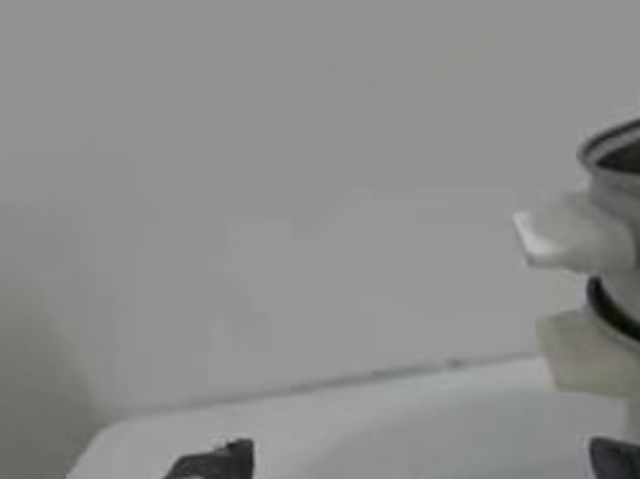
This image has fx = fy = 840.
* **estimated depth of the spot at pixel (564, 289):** 71 cm
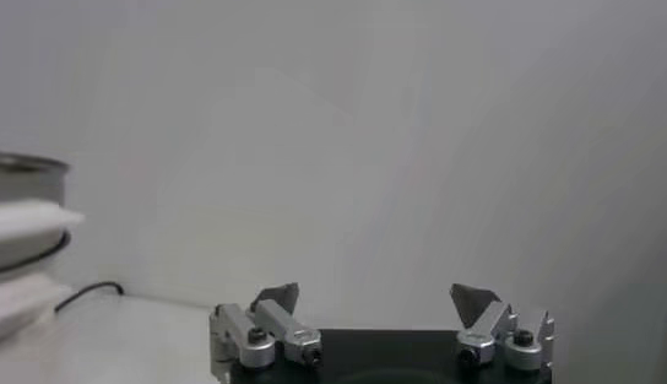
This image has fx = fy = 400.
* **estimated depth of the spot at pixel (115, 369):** 45 cm
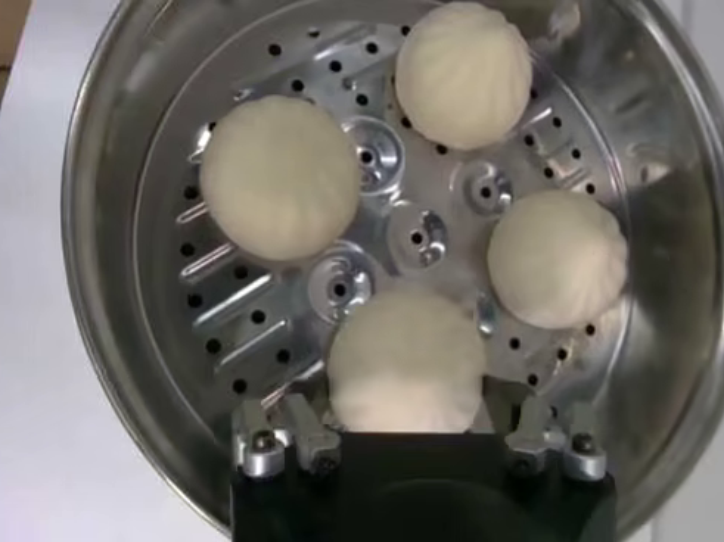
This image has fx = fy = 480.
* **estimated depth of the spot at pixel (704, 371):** 21 cm
